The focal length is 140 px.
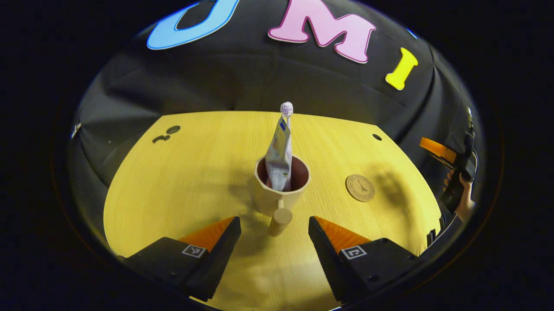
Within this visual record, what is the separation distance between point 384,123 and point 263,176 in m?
0.771

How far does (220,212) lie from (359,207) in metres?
0.294

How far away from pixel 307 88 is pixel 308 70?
0.078 metres

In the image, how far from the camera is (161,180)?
0.768ft

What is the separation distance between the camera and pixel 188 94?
0.360 meters

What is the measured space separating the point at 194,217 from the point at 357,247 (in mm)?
251

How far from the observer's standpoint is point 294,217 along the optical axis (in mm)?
231

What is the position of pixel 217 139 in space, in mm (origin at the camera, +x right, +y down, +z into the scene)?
(-171, -61, 365)

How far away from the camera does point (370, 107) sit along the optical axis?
1.622 ft

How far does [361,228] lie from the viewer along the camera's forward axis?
216 millimetres

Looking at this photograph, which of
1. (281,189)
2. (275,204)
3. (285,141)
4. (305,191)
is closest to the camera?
(285,141)

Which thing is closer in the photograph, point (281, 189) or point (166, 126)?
point (281, 189)

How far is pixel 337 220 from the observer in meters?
0.231

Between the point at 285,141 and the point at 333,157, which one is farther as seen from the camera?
the point at 333,157

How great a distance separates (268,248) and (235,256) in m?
0.058

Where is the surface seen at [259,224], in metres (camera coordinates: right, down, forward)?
(-0.030, 0.130, 0.214)

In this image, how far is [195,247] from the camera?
0.213 feet

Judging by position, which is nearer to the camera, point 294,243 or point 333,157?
point 294,243

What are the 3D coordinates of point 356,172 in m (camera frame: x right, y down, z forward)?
(0.221, 0.044, 0.337)

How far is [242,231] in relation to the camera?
7.86 inches

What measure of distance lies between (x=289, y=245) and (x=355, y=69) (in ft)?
1.983

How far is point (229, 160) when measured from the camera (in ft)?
1.031

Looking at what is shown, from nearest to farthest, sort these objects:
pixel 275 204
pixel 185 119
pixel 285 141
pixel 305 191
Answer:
pixel 285 141
pixel 275 204
pixel 305 191
pixel 185 119
